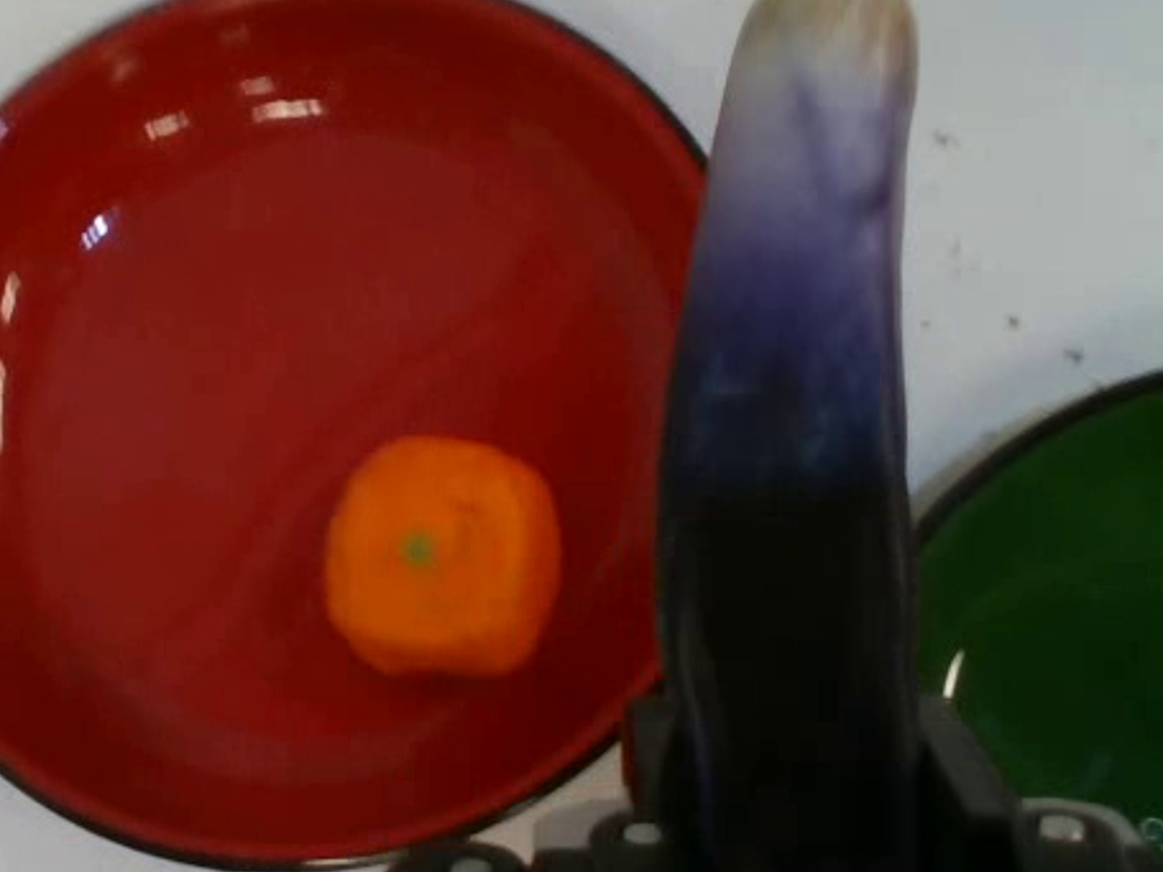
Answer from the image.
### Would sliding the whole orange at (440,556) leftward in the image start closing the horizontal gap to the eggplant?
No

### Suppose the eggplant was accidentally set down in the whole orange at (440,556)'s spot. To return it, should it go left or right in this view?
Right

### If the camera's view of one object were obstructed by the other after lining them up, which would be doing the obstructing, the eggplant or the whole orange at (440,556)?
The eggplant

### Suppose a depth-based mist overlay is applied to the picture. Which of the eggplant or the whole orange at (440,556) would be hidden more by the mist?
The whole orange

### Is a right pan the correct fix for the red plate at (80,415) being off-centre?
No

